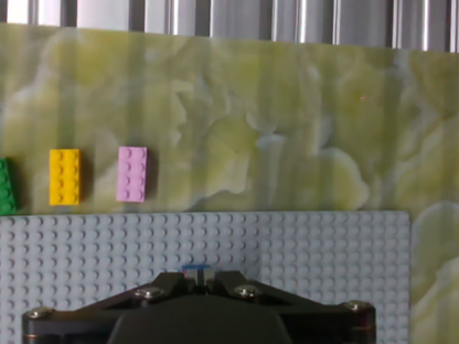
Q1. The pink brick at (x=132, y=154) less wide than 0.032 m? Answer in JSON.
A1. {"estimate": true}

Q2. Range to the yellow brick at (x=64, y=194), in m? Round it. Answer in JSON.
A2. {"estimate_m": 0.28}

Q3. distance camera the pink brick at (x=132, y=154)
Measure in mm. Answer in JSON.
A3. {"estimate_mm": 287}

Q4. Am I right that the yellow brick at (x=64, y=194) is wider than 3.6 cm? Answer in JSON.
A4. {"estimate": false}

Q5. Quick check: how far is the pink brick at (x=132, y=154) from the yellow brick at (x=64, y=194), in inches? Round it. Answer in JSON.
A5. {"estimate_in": 2}

